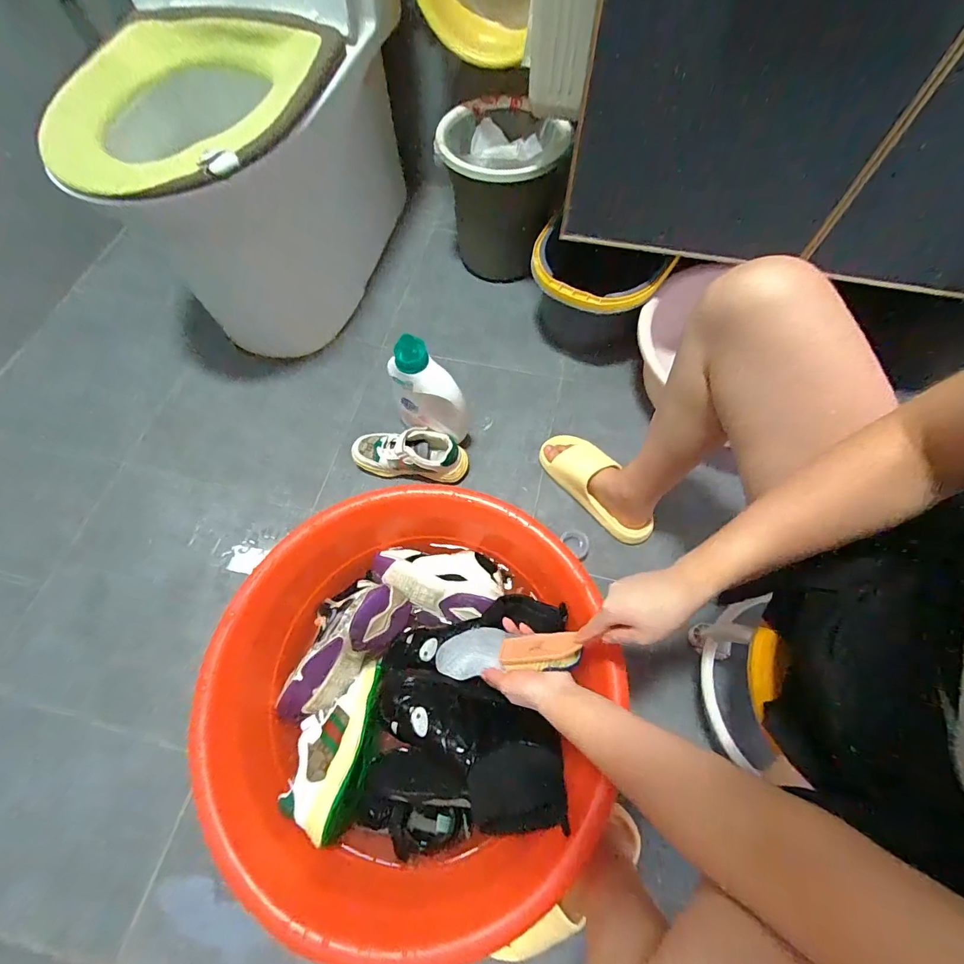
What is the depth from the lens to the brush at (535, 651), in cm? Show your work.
Edge pixels: (499, 654), (582, 649)
True size across the line of sight: about 10.2 cm
Size in pixels = sqrt((582 - 499)^2 + (654 - 649)^2) = 83 px
Focal length: about 430 px
Distance from the camera = focal length * true size / size in pixels = 430 * 10.2 / 83 = 52.8 cm
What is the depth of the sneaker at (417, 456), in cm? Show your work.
Edge pixels: (351, 448), (469, 460)
True size across the line of sight: about 22.4 cm
Size in pixels = sqrt((469 - 351)^2 + (460 - 448)^2) = 119 px
Distance from the camera = focal length * true size / size in pixels = 430 * 22.4 / 119 = 80.9 cm
